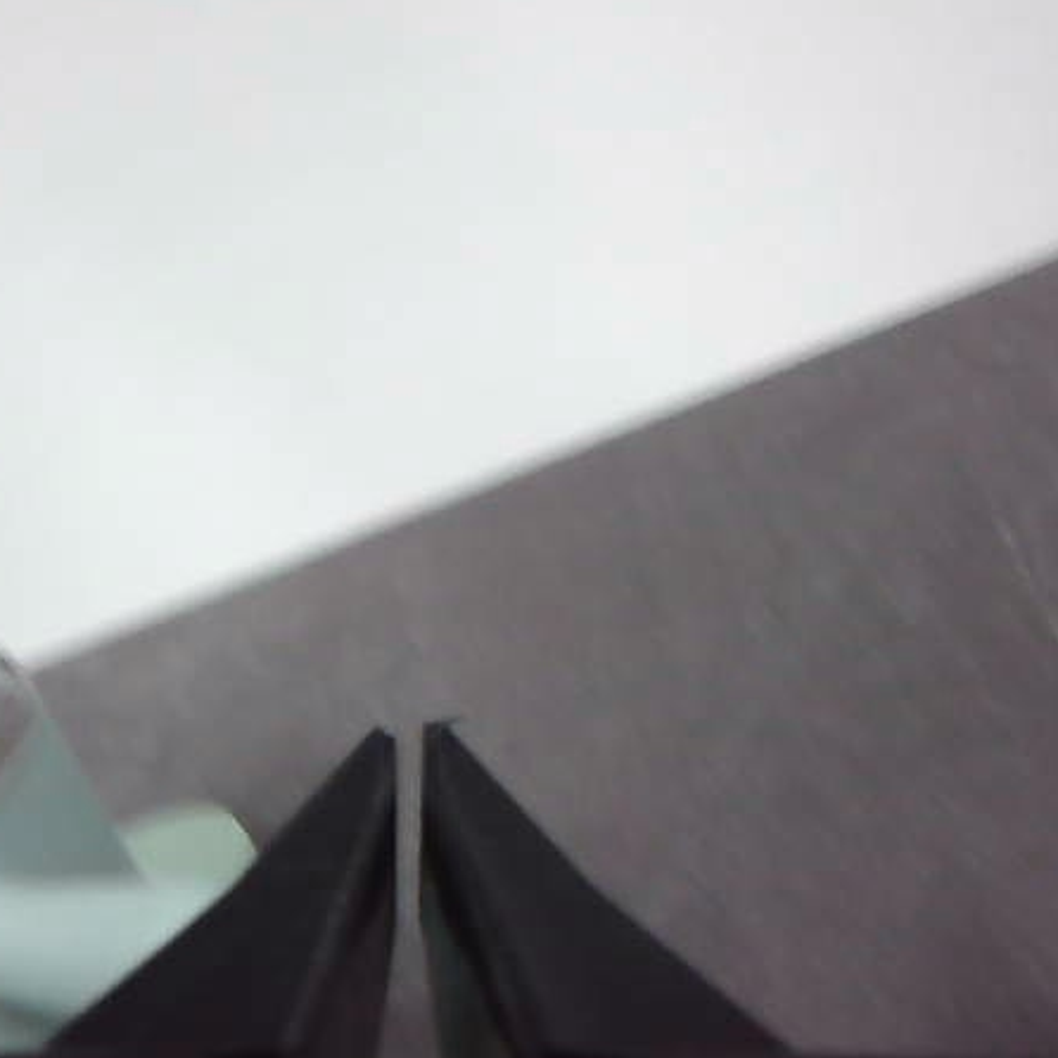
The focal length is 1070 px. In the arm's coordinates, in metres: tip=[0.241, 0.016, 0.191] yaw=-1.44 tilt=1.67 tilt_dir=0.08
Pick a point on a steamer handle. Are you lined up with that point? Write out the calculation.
Steamer handle: at (65, 938)
Going straight down, the gripper lands: below the picture
Gap right in the picture ≈ -0.111 m
Gap up in the picture ≈ 0.097 m
Picture right, in the arm's axes = (cos(yaw), sin(yaw)) = (cos(-1.44), sin(-1.44)) = (0.130, -0.991)
Picture up, in the arm's axes = (-sin(yaw), cos(yaw)) = (0.991, 0.130)
Move = gap right × picture right + gap up × picture up = -0.111 × (0.130, -0.991) + 0.097 × (0.991, 0.130) = (0.082, 0.123) m
Goal = tip + move = (0.241, 0.016) + (0.082, 0.123) = (0.323, 0.139) m
Length of the move = √(0.082² + 0.123²) = 0.148 m
Lined up (within 0.02 m)? 0.148 ≥ 0.02, so no
